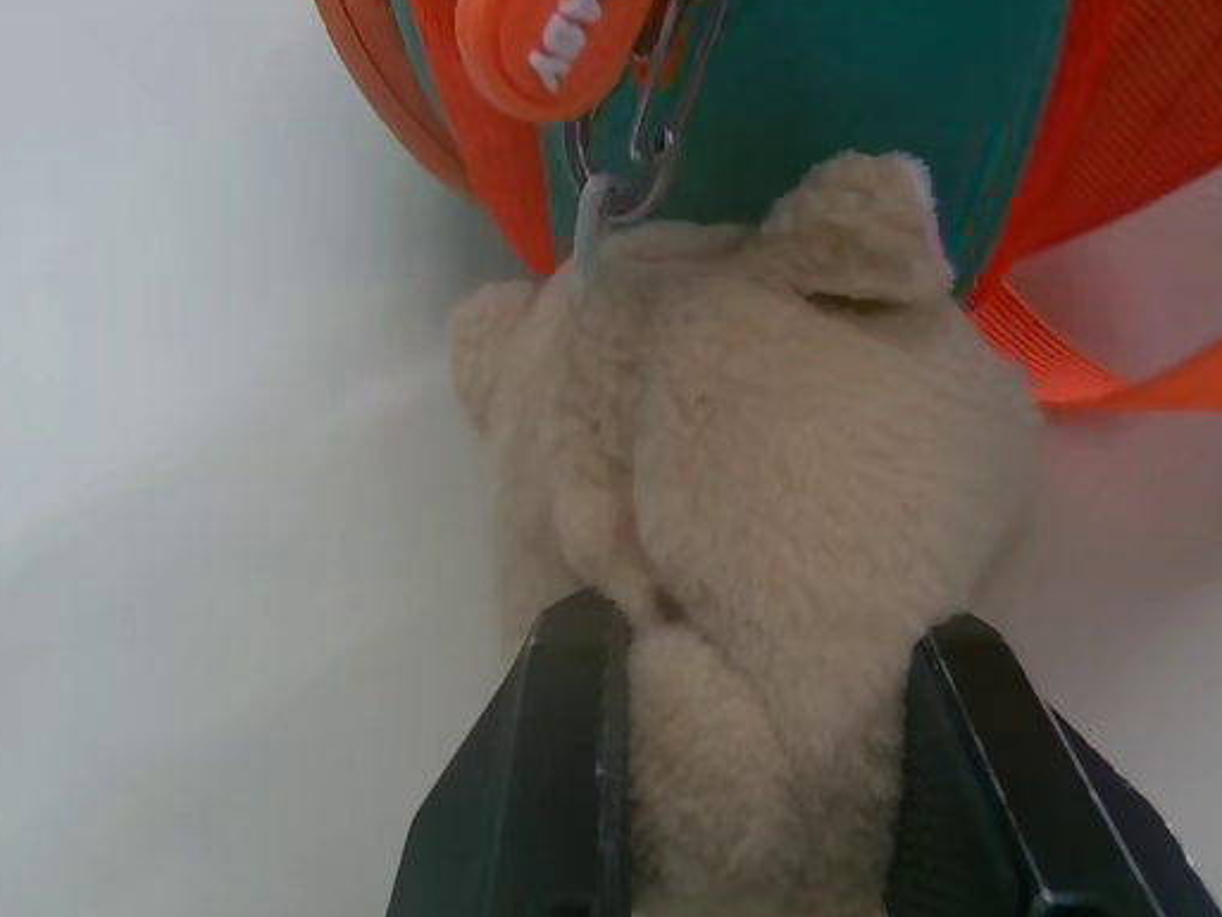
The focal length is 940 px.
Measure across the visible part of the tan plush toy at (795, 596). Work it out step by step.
Physical size ≈ 6.7 cm
Edge pixels: (668, 222), (887, 867)
Size in the image = √((887 − 668)² + (867 − 222)²) = 681 px
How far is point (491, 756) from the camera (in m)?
0.067
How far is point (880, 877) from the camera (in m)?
0.078
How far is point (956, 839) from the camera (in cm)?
6.7
